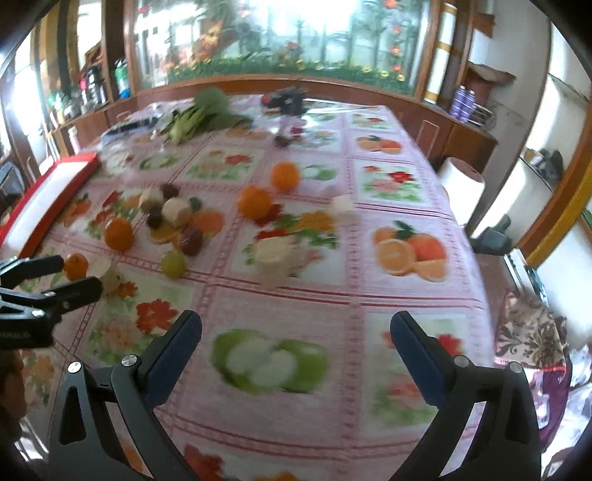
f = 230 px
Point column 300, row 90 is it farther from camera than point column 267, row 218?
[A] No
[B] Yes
[B] Yes
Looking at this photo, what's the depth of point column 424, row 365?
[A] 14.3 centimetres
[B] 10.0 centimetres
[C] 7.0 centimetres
[C] 7.0 centimetres
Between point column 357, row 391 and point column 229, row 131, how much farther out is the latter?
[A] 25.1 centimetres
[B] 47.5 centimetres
[A] 25.1 centimetres
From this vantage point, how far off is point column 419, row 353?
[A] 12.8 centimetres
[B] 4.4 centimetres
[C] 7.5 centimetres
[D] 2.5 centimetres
[C] 7.5 centimetres
